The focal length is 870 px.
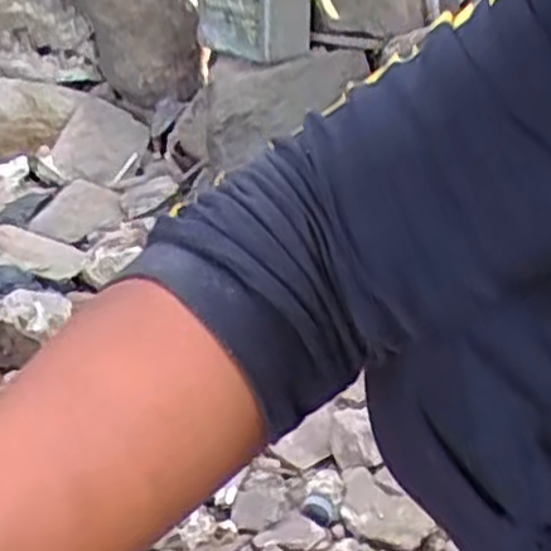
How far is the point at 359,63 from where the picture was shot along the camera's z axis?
1444 mm

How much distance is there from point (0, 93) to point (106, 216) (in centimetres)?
32.2

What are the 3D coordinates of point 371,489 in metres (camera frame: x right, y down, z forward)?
(0.093, 0.207, 0.840)

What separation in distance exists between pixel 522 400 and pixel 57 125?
4.567ft

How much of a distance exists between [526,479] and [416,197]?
0.401 ft

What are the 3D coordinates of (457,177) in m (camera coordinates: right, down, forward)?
(0.059, -0.032, 0.285)

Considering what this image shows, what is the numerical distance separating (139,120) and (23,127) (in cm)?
21.0

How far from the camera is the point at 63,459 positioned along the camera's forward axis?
0.26 metres

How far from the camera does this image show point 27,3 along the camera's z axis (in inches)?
60.90

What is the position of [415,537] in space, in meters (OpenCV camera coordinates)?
(0.129, 0.242, 0.801)

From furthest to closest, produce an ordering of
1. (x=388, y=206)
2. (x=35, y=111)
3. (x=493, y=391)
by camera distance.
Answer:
1. (x=35, y=111)
2. (x=493, y=391)
3. (x=388, y=206)

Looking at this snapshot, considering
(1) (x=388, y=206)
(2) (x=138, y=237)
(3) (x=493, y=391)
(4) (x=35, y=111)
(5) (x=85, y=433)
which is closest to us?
(5) (x=85, y=433)

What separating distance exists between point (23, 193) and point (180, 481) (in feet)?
4.34

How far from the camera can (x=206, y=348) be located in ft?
0.92

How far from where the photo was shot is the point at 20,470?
0.837 ft

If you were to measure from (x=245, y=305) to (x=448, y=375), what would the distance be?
92 mm

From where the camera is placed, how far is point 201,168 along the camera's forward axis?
5.210 ft

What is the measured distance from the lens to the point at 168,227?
30.5 cm

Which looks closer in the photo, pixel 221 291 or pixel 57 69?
pixel 221 291

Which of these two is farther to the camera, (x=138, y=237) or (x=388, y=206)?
(x=138, y=237)

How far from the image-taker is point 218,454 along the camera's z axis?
0.941ft

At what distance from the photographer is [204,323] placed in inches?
11.14

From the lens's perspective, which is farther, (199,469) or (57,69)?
(57,69)
